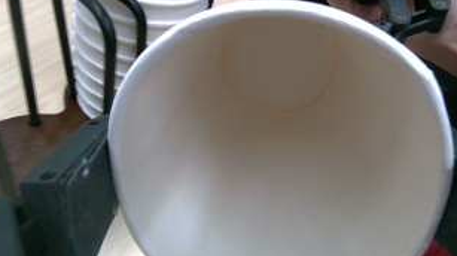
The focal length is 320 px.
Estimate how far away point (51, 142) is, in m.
0.227
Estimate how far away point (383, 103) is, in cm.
8.4
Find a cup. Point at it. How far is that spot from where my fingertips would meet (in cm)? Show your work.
Where the fingertips would meet: pixel (257, 125), depth ≈ 11.2 cm
Cup: pixel (279, 133), depth ≈ 12.9 cm
Forward = object depth - fingertip depth = 12.9 - 11.2 = 1.7 cm
Right of the fingertips ≈ 1.0 cm
Down from the fingertips ≈ 0.4 cm
Distance = sqrt(forward^2 + right^2 + down^2) = sqrt(1.7^2 + 1.0^2 + 0.4^2) = 2.0 cm
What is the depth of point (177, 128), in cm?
9.9
